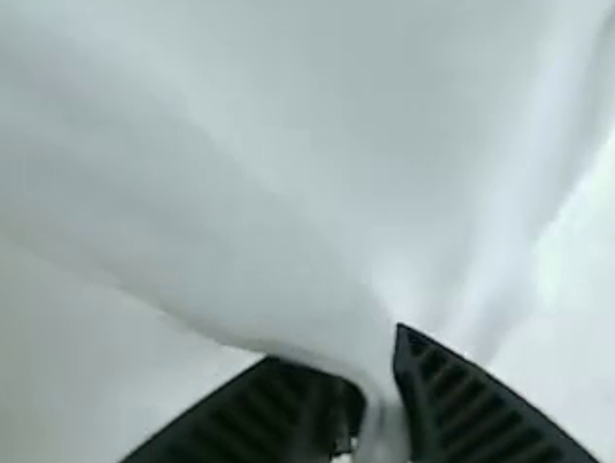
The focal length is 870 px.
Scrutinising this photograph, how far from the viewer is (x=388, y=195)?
14.4 cm

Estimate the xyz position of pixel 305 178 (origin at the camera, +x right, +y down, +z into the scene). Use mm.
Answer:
(0, -9, 144)

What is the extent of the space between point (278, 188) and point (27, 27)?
4.5 cm

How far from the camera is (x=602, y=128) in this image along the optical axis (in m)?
0.140

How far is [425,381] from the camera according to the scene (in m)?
0.119

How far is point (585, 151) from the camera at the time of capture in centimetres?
14.2

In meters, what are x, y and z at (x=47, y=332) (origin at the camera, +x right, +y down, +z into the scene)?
(-0.045, 0.018, 0.162)

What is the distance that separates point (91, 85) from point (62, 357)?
0.051m

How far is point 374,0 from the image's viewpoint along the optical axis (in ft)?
0.461

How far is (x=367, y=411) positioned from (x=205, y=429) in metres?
0.028

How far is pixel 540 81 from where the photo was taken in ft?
0.454

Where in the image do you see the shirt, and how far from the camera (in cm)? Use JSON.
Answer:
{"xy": [230, 126], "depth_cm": 14.4}

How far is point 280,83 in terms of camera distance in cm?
14.2

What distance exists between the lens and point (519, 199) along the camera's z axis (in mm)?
144

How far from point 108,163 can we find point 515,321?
74mm
